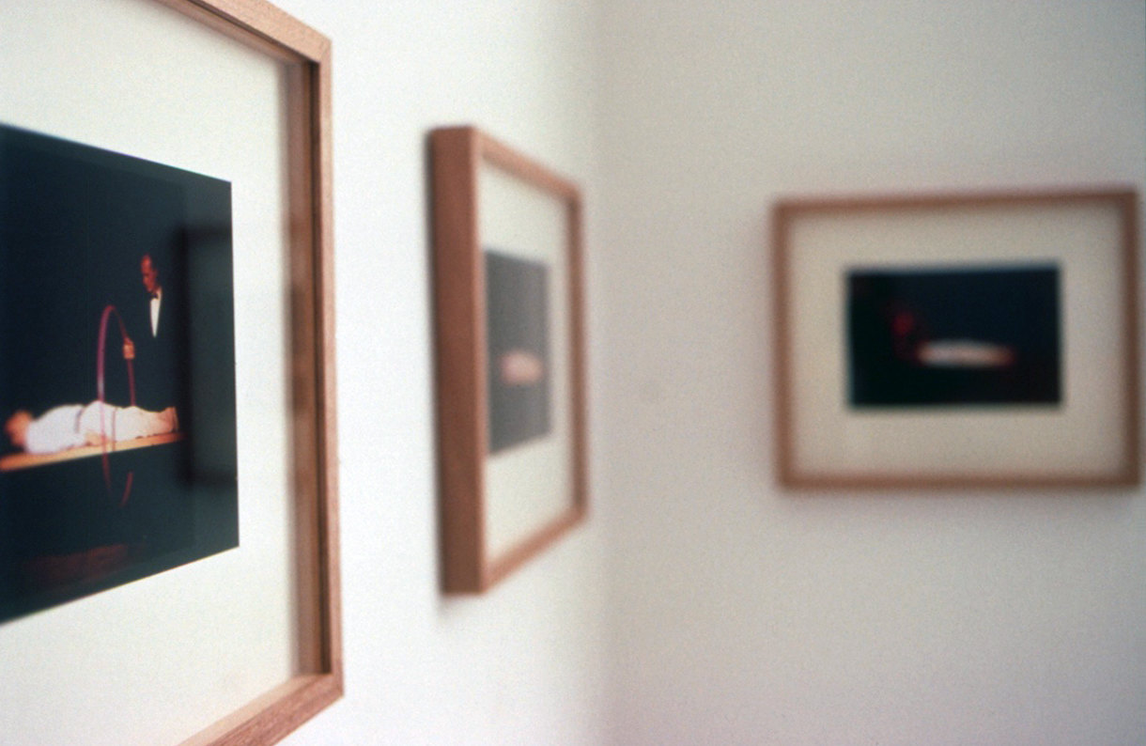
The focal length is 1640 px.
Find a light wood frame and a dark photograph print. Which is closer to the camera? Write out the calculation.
Light wood frame: at (472, 356), depth ≈ 155.3 cm
Dark photograph print: at (954, 335), depth ≈ 214.0 cm
Depths: 155.3 < 214.0
Closer to the camera: light wood frame
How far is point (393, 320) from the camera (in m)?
1.465
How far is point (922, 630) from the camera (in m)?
2.080
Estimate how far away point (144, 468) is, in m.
1.121
